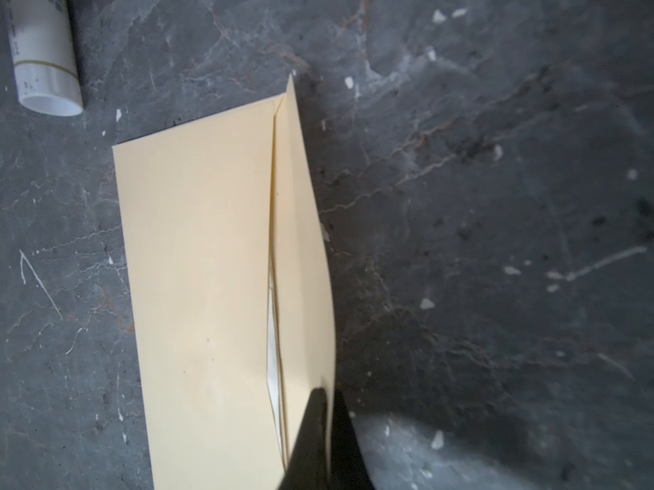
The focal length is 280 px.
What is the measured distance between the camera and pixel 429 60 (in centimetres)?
8.6

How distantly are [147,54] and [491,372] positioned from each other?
0.196 metres

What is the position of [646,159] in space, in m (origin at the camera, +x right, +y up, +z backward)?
(0.080, 0.020, -0.069)

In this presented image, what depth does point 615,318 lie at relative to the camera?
7.4 centimetres

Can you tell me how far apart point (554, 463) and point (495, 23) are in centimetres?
12.2

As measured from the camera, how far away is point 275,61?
10.8 centimetres

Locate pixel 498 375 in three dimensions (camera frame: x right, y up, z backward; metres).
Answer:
(0.054, -0.038, -0.086)

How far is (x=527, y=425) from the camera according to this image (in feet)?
0.275

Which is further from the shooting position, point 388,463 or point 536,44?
point 388,463

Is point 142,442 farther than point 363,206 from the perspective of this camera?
Yes

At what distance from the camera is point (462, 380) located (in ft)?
0.296

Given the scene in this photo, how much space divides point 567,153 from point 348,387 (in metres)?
0.100

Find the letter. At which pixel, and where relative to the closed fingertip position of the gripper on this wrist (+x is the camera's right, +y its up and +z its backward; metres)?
[272, 339], offset (-0.023, 0.012, -0.025)

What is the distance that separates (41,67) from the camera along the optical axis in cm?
14.3

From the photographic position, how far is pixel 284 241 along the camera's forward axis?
11.2 cm

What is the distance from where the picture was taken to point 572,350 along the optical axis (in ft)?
0.255

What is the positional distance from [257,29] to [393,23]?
0.181ft

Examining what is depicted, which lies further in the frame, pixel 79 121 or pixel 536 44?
pixel 79 121
